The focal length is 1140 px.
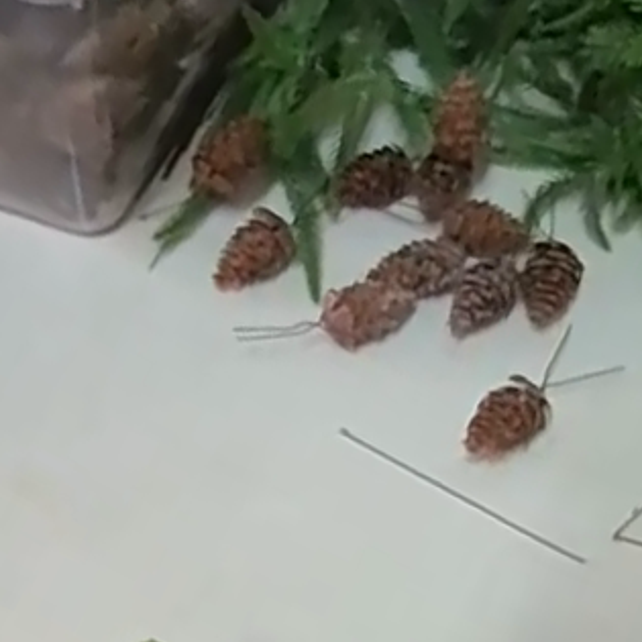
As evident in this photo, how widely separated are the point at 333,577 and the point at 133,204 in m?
0.182

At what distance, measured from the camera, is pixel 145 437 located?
42.6cm

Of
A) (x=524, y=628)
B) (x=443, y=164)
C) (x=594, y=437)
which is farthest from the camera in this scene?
(x=443, y=164)

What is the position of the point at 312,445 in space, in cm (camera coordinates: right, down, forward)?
(-0.3, 4.6, 42.2)

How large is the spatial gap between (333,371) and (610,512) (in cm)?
11.6

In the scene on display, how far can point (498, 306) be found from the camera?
0.448m

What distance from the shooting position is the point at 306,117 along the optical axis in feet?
1.635

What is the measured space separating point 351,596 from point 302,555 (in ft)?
0.074

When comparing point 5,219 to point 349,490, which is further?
point 5,219

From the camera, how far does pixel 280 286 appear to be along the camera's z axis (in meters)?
0.464

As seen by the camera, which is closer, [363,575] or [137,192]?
[363,575]

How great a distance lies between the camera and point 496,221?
0.463m

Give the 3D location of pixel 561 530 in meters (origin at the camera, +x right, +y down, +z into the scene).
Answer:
(0.087, 0.076, 0.406)

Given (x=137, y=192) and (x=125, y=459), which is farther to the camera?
(x=137, y=192)

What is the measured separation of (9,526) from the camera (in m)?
0.403

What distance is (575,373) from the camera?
440 mm

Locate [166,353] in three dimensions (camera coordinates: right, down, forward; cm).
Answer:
(-6.0, 1.3, 44.6)

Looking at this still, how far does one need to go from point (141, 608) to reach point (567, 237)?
0.773ft

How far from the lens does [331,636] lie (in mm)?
383

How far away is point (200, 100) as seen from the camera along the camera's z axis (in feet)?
1.693

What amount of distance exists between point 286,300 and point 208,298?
0.031 meters

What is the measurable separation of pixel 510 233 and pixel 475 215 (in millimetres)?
16

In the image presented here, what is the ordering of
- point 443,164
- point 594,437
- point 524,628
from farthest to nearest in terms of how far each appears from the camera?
point 443,164 > point 594,437 > point 524,628
